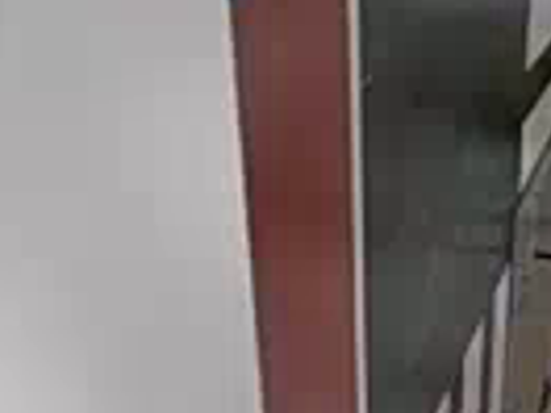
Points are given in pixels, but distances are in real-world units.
(1) Say how far point 402,373 is from point 14,27. No need to be exact.
Solution: About 4.0 m.
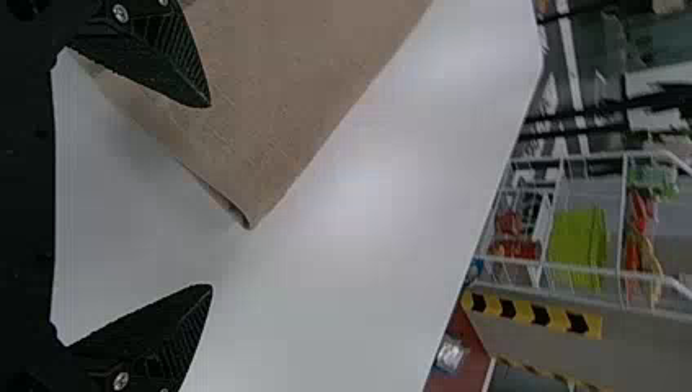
(2) Say how far point 266,255 is from point 603,66. No need to be exact.
Solution: About 9.2 m.
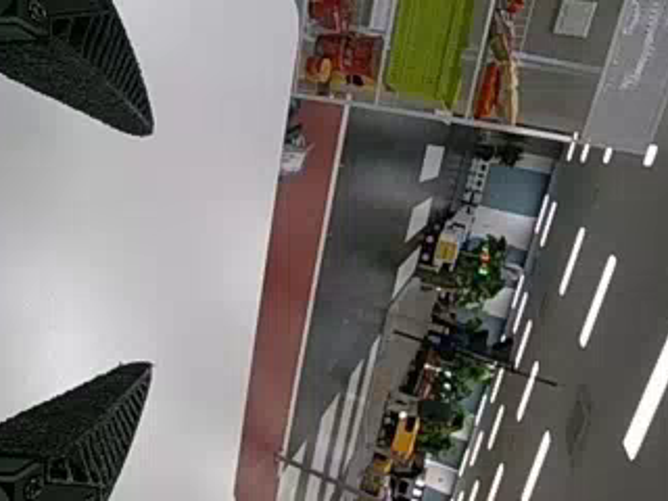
(3) Say how far point 186,297 is from point 648,293. No need to be exact.
Solution: About 5.2 m.
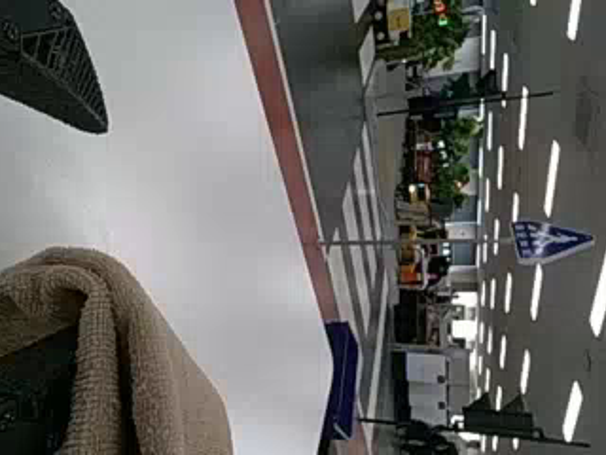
(4) Say how far point 481,131 is from point 544,69. No need to be exact.
Solution: About 2.8 m.
